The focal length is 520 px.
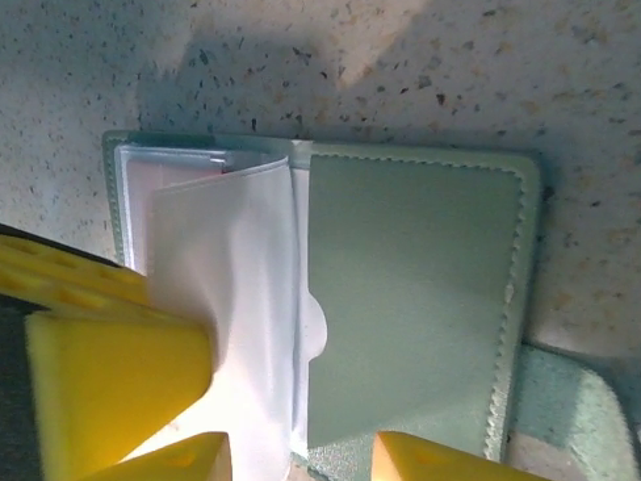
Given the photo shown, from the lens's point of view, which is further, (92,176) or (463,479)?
(92,176)

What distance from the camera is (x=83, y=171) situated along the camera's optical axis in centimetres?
22.5

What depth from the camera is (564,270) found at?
109 mm

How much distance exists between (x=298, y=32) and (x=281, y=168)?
0.119ft

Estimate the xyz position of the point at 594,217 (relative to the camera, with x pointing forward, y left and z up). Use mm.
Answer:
(103, -53, 4)

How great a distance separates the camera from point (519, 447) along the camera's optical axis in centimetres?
12.1

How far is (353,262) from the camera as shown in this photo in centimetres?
13.3

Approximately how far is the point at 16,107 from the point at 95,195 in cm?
8.0

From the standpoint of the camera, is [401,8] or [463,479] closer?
[463,479]

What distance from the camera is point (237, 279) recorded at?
0.394ft

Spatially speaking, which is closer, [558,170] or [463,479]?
[463,479]

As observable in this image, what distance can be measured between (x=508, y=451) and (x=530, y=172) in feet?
0.219

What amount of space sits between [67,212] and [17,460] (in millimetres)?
183

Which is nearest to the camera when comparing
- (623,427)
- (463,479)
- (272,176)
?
(463,479)

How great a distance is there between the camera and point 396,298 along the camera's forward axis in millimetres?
127

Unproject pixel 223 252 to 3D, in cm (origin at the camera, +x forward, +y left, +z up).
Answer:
(11.5, 2.2, -0.3)

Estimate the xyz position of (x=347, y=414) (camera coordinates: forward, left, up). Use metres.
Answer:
(0.145, -0.008, -0.050)

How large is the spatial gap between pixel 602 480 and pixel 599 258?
4.7 cm

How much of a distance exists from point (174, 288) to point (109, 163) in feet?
0.353

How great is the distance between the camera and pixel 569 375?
111mm

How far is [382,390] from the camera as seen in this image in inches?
5.32

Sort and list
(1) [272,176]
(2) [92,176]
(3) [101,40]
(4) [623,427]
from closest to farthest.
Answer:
1. (4) [623,427]
2. (1) [272,176]
3. (3) [101,40]
4. (2) [92,176]

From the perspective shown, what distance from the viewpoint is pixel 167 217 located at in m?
0.102
